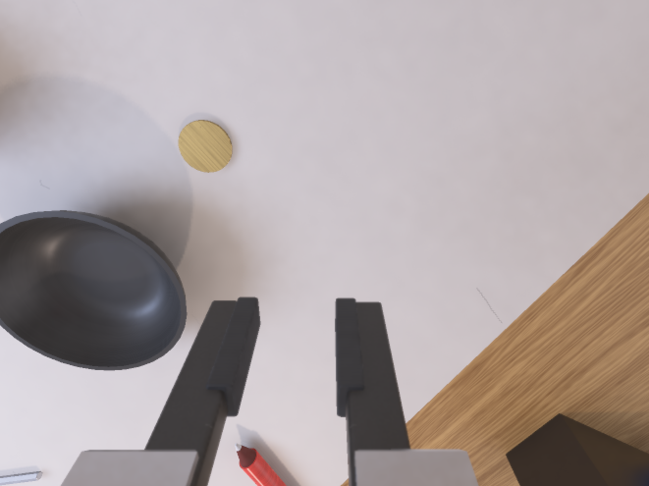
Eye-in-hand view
What is the distance between pixel (x=480, y=334) and the coin at pixel (x=205, y=145), measured point to point? -> about 211mm
What is the distance between the bowl at pixel (x=82, y=290) and the marker at pixel (x=262, y=474), measured point to point? -> about 200mm
What is the distance between pixel (x=4, y=402) and pixel (x=206, y=21), measured point to point? -> about 297mm
